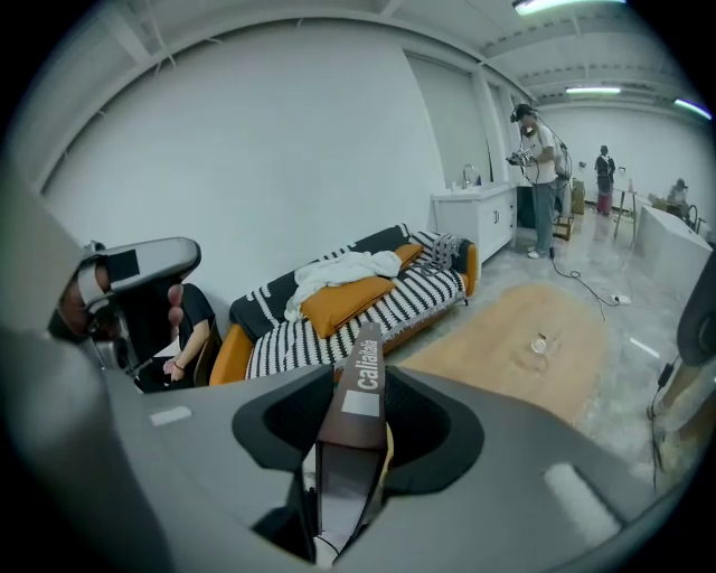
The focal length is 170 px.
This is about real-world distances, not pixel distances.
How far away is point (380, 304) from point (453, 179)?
61.90 inches

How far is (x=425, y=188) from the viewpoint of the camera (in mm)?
1335

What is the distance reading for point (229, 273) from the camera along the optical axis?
0.984 meters

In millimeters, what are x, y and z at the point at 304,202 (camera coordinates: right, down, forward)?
(-363, -546, 1029)

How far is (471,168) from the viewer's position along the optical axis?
130.5 centimetres

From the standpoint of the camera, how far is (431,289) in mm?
918

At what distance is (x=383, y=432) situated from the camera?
0.071 m

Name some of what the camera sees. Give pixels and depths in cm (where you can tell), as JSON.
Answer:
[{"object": "black-and-white striped sofa", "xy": [368, 313], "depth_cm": 89.5}, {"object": "oval wooden table", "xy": [526, 326]}, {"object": "dark brown hardcover book", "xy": [364, 381]}]

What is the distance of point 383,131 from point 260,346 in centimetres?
176.0

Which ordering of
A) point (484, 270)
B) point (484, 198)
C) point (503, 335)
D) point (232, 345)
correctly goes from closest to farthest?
point (503, 335)
point (232, 345)
point (484, 198)
point (484, 270)

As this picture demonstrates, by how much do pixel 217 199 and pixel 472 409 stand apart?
4.364 ft

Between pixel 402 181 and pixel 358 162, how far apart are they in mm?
393

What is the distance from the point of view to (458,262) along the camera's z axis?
95.1 centimetres

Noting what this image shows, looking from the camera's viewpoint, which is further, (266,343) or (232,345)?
(266,343)

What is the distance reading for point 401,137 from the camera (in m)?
1.086

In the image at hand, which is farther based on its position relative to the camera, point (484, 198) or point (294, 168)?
point (484, 198)

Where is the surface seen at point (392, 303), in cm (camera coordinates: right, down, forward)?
(17.7, 10.6, 91.0)

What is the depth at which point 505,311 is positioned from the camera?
20.90 inches
